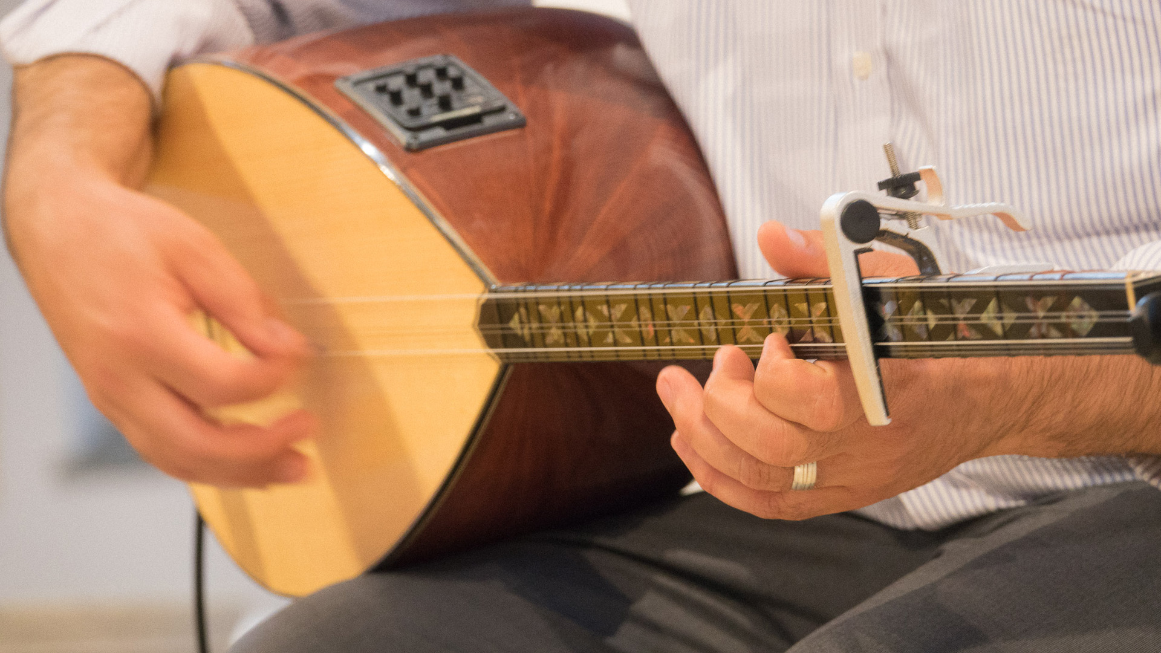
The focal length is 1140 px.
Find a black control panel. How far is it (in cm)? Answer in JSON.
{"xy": [432, 101], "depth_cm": 39.0}
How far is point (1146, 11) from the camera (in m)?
0.34
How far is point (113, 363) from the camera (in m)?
0.39
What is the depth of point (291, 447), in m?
0.41
